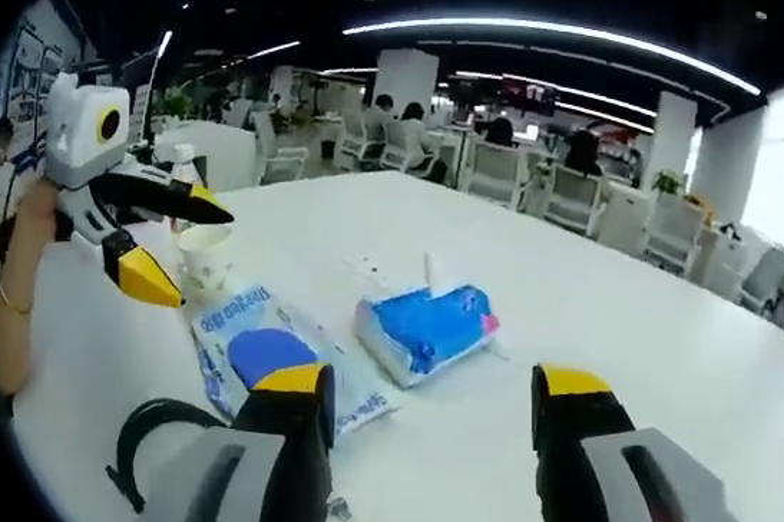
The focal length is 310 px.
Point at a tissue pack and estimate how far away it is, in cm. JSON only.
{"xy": [417, 334], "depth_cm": 27.2}
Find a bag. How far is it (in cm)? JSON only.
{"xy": [251, 334], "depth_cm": 26.6}
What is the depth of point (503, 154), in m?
2.581
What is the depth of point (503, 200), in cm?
259.7
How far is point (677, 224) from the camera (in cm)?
209.3
